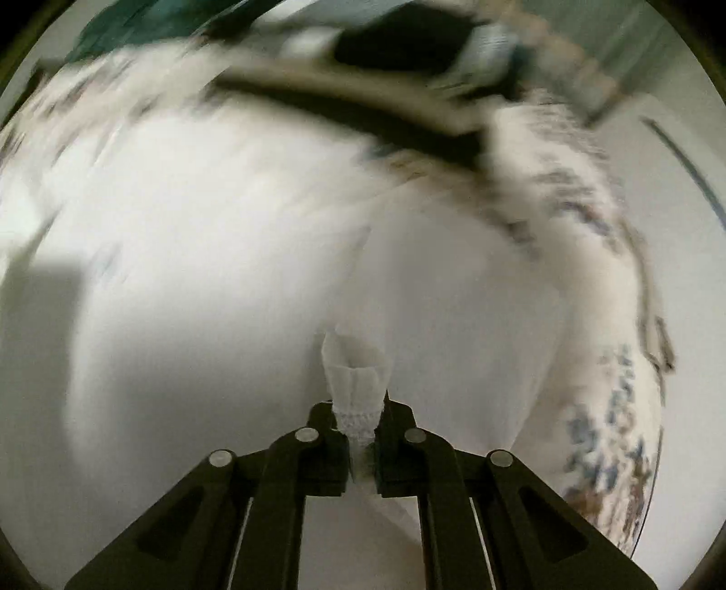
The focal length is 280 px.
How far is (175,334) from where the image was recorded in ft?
0.331

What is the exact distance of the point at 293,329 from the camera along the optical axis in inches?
4.43

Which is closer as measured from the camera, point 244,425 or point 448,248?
point 244,425

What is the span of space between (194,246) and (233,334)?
2.02 inches

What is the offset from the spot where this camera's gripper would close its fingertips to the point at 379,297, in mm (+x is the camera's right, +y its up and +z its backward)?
(7, 42, -1)

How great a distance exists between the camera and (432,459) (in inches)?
2.59

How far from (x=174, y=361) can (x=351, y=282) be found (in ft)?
0.288

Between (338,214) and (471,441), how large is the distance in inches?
5.26

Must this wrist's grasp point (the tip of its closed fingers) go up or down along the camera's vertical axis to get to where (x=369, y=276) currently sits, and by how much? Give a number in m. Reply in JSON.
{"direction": "up", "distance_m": 0.052}

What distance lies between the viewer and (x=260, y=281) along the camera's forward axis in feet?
0.381

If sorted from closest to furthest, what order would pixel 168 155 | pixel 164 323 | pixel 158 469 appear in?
pixel 158 469, pixel 164 323, pixel 168 155

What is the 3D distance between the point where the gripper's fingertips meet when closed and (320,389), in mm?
28

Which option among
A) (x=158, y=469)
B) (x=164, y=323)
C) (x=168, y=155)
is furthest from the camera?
(x=168, y=155)

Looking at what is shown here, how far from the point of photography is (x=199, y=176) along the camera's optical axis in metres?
0.130

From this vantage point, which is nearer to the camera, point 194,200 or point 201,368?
point 201,368

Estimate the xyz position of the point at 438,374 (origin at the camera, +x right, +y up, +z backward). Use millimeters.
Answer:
(36, -31, -126)

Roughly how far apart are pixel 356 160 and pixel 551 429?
208 mm

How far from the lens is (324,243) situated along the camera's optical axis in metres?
0.131

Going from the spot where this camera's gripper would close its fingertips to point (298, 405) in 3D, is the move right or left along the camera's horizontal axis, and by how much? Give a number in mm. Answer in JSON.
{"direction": "left", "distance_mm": 27}

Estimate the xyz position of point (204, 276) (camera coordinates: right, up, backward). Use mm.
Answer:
(-72, 15, -112)

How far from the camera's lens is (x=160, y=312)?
101mm

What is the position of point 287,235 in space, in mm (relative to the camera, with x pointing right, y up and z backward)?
(-36, 35, -129)

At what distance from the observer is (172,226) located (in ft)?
0.381

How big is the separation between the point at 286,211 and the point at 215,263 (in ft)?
0.149

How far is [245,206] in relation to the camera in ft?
0.428
